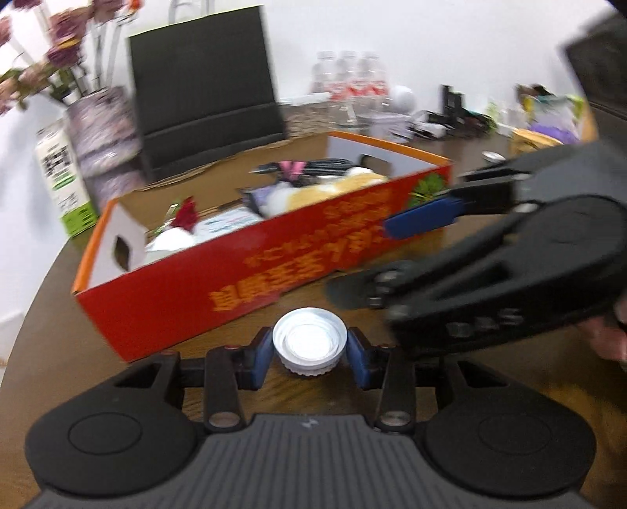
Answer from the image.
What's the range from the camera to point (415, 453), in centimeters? 4.7 cm
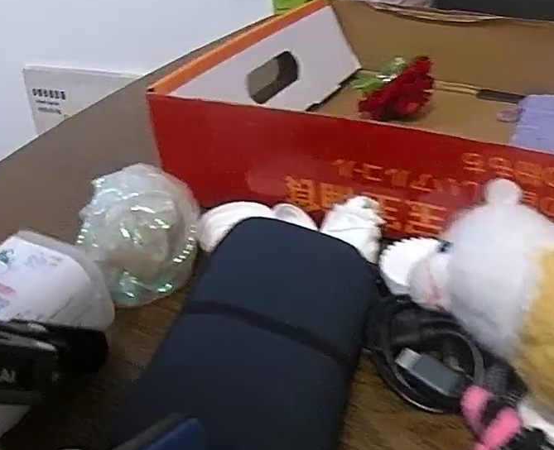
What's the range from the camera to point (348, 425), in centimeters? 22.4 cm
